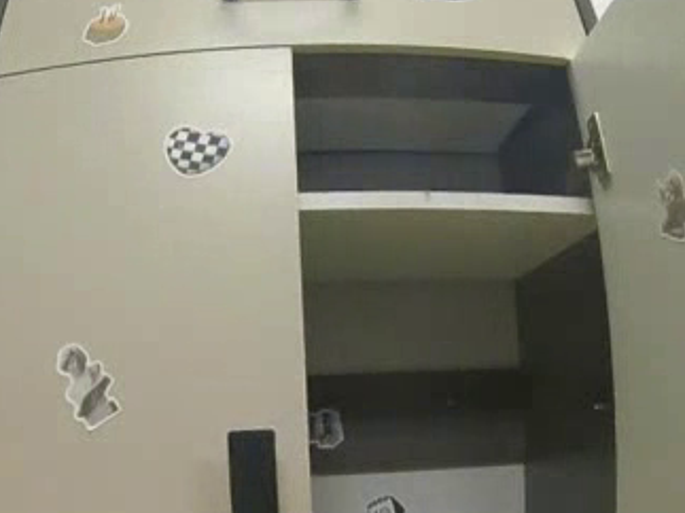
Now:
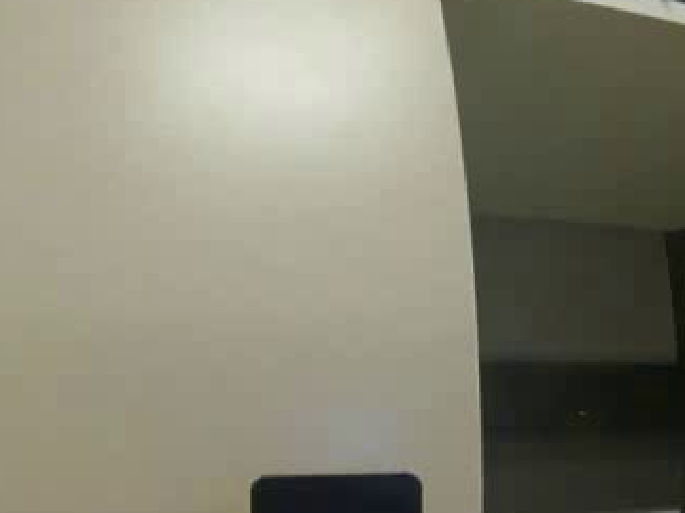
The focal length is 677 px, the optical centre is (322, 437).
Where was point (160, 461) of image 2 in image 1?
[204, 431]
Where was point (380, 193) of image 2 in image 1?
[279, 331]
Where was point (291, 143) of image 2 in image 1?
[245, 312]
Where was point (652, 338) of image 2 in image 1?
[502, 350]
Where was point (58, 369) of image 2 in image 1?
[166, 400]
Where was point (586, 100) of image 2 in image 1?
[410, 238]
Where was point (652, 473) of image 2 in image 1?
[505, 440]
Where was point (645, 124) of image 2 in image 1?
[452, 241]
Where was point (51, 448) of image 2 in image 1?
[165, 428]
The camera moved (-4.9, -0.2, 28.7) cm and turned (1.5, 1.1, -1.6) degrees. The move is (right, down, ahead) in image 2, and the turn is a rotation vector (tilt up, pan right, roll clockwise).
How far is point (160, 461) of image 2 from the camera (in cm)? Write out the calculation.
Same point in image 1: (204, 431)
Lens distortion: small
With the camera's turn undone = (204, 431) rotated by (-1.5, -1.1, 1.6) degrees = (191, 445)
Parallax in x = 191 - 160 = 31 px
Pixels from centre = 191 - 322 = -131 px
Depth = (focal length * move right - pixels from centre * move ahead) / parallax = (677 * (-4.9) - (-131) * 28.7) / 31 = (-3317.3 - (-3759.7)) / 31 = 442.4 / 31 = 14.3 cm
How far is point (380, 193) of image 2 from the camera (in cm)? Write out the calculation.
Same point in image 1: (279, 331)
Lens distortion: too large to triangulate
Estimated depth ~ 15.5 cm
